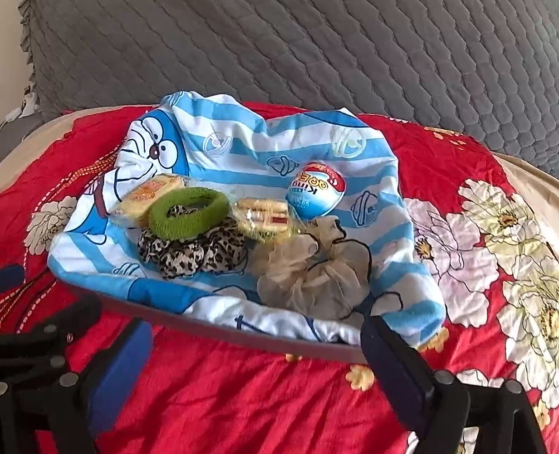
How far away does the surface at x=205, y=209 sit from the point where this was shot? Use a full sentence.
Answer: As far as I can tell, the surface at x=205, y=209 is 23.3cm from the camera.
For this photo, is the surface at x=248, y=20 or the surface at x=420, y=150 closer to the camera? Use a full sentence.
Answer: In this photo, of the surface at x=248, y=20 and the surface at x=420, y=150, the one closer to the camera is the surface at x=420, y=150.
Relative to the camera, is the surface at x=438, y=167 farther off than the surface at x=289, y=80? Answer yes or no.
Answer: No.
